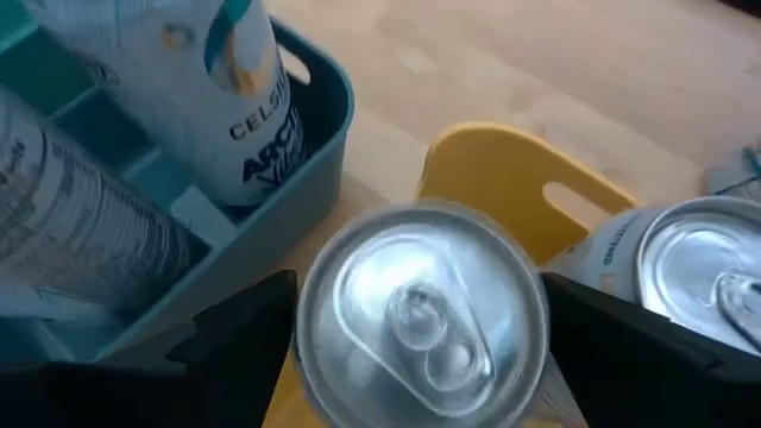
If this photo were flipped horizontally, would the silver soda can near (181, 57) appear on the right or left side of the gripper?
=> right
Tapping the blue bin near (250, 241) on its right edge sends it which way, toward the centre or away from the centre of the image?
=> away from the centre
